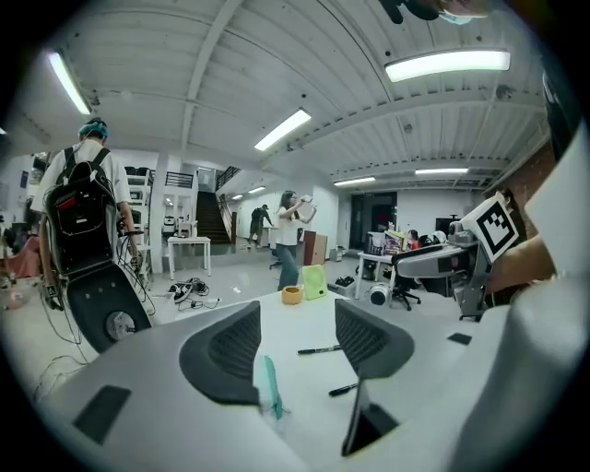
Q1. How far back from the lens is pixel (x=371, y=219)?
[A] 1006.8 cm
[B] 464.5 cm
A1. [B] 464.5 cm

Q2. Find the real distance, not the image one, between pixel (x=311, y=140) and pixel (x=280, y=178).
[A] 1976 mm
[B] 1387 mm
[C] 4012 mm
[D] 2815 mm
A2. [A] 1976 mm

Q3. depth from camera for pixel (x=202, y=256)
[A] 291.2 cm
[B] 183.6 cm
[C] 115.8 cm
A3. [A] 291.2 cm

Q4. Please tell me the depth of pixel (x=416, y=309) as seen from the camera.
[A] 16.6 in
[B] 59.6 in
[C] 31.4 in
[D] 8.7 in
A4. [B] 59.6 in

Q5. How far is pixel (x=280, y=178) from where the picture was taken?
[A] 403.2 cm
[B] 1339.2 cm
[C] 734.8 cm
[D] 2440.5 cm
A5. [A] 403.2 cm

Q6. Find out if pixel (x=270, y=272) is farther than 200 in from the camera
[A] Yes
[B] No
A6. [B] No

